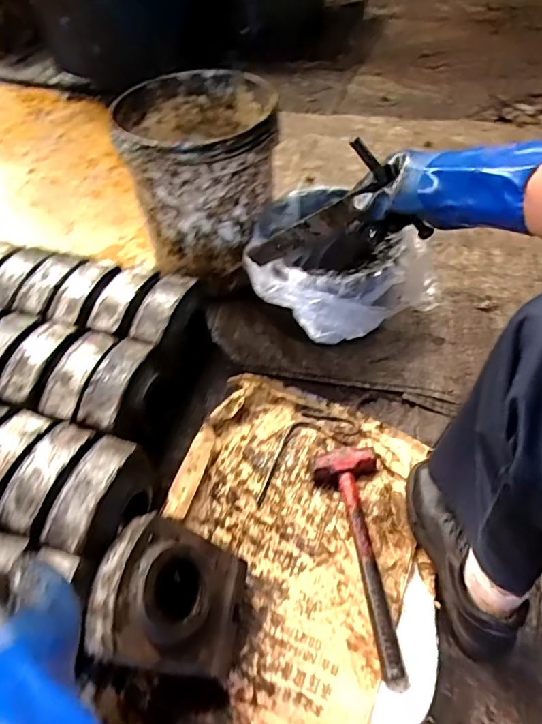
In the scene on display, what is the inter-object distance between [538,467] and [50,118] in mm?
1605

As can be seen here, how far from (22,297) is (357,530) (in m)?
0.678

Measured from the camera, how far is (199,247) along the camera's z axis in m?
0.918

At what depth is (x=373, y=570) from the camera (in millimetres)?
683

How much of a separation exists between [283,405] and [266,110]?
54.7 centimetres

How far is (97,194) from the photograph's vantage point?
1.241 meters

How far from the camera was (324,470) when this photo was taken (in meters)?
0.769

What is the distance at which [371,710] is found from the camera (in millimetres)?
582

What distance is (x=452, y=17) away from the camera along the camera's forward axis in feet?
5.037

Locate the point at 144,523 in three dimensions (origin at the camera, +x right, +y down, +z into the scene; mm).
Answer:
(-158, 202, 596)

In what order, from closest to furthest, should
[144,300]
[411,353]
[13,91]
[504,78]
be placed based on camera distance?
[144,300], [411,353], [504,78], [13,91]

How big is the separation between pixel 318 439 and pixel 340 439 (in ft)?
0.127

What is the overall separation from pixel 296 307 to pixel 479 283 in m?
0.461

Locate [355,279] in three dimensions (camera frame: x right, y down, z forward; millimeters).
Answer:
(143, -138, 804)

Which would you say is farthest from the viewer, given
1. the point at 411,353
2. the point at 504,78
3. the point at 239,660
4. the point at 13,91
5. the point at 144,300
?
the point at 13,91

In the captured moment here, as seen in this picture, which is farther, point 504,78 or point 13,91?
point 13,91

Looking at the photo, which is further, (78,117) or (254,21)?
(254,21)

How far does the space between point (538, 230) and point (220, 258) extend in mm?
621

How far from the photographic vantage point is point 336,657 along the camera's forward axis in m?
0.627

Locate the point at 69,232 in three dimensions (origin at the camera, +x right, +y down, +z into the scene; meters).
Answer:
(-0.516, -0.331, 1.226)

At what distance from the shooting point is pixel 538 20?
1.447 m

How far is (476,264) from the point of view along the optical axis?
1.044 m

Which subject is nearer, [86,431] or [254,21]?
[86,431]
